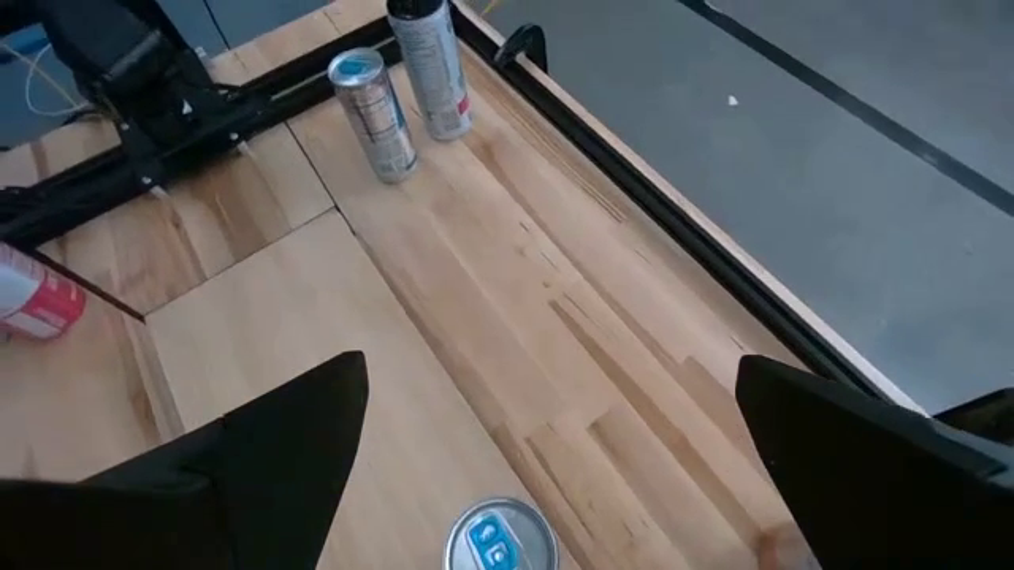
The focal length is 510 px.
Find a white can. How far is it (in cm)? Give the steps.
Position in the image: (434, 62)
Endpoints: (409, 72), (459, 61)
Size in pixels = √((459 - 409)² + (72 - 61)²) = 51 px
Actual size ≈ 5.1 cm
Depth = focal length × actual size / size in pixels = 510 × 5.1 / 51 = 51.0 cm
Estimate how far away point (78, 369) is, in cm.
49.4
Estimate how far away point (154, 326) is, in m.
0.458
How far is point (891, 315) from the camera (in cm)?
135.1
